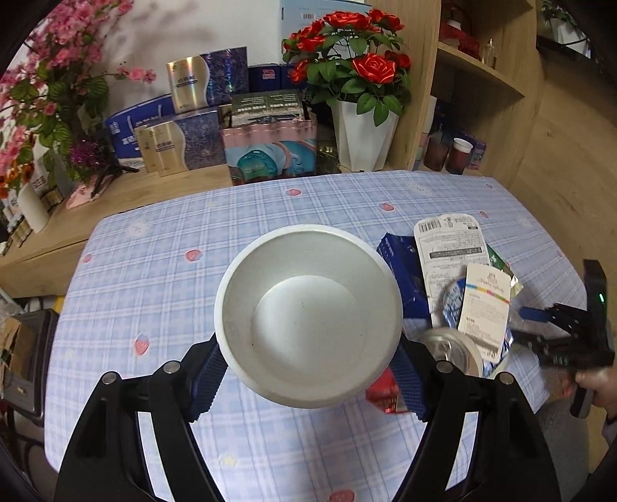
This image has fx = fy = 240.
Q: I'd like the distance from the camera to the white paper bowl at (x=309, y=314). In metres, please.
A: 0.121 metres
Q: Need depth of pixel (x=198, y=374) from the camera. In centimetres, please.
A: 7.0 centimetres
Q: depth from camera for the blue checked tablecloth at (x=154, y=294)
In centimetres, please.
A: 29.2 centimetres
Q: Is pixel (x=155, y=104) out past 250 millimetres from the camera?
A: yes
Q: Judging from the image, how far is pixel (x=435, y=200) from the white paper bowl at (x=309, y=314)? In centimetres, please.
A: 47.6 centimetres
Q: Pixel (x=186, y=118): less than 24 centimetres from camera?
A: no
